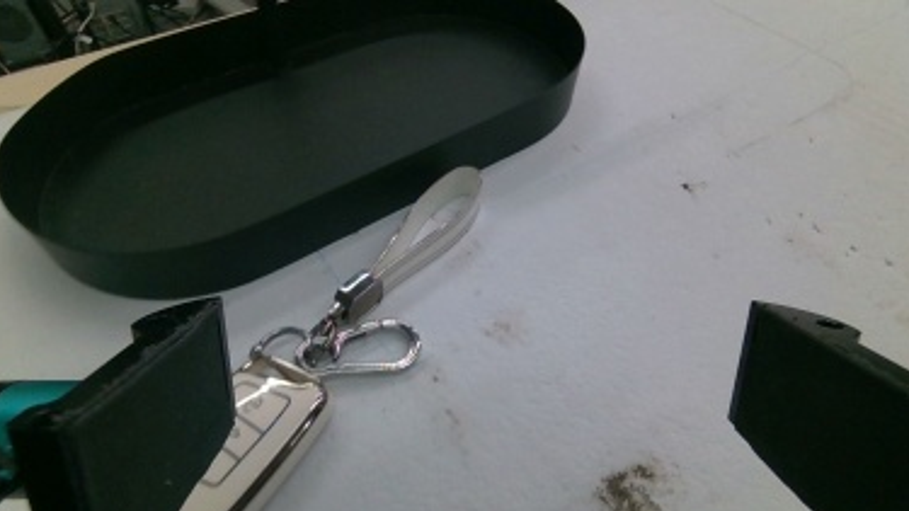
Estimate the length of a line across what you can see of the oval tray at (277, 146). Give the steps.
Real size ≈ 29.5 cm
Edge pixels: (20, 224), (580, 28)
Apparent size = √((580 - 20)² + (224 - 28)²) = 593 px
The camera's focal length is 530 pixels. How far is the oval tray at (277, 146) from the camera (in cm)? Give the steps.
Distance = focal length × real size / apparent size = 530 × 29.5 / 593 = 26.4 cm
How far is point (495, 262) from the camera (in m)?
0.228
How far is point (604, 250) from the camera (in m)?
0.231
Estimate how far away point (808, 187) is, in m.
0.256
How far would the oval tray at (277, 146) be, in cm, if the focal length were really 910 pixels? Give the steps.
Distance = focal length × real size / apparent size = 910 × 29.5 / 593 = 45.3 cm
